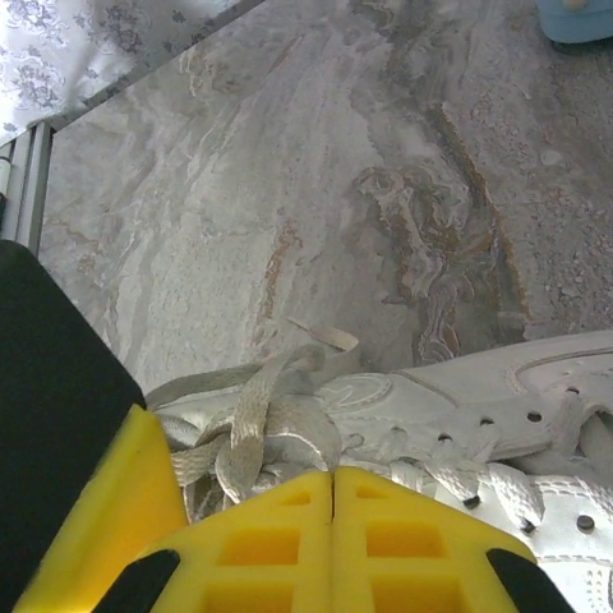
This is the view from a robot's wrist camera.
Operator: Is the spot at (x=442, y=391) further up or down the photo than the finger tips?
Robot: Up.
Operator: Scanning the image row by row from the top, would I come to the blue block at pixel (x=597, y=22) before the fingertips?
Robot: Yes.
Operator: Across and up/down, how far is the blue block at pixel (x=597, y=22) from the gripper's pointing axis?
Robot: 14.4 centimeters right, 9.7 centimeters up.
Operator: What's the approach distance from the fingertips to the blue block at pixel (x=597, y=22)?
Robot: Around 23.3 centimeters.
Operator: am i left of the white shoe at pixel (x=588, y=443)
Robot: Yes.
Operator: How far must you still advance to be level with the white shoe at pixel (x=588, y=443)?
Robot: Around 3.1 centimeters.
